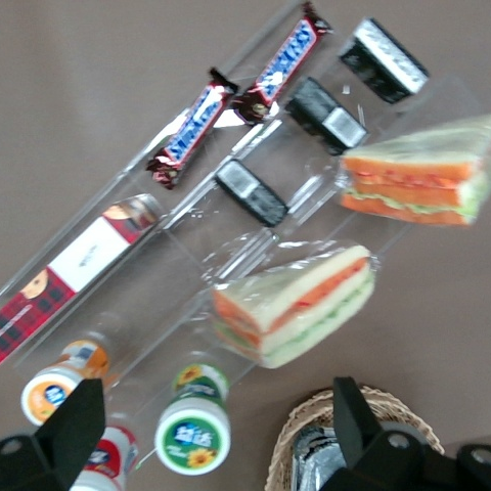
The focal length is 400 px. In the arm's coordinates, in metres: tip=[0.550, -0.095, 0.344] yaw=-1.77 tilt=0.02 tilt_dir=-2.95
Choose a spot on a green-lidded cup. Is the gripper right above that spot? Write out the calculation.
Green-lidded cup: at (191, 435)
Where the gripper would land: (234, 284)
Gap right in the picture ≈ -0.033 m
Gap up in the picture ≈ -0.106 m
Picture right, in the arm's axes = (cos(yaw), sin(yaw)) = (cos(-1.77), sin(-1.77)) = (-0.198, -0.980)
Picture up, in the arm's axes = (-sin(yaw), cos(yaw)) = (0.980, -0.198)
Move = gap right · picture right + gap up · picture up = -0.033 · (-0.198, -0.980) + (-0.106) · (0.980, -0.198) = (-0.097, 0.053) m
New position = tip + move = (0.550, -0.095) + (-0.097, 0.053) = (0.453, -0.042) m
Length of the move = √((-0.097)² + 0.053²) = 0.111 m
Lined up (within 0.02 m)? 0.111 ≥ 0.02, so no
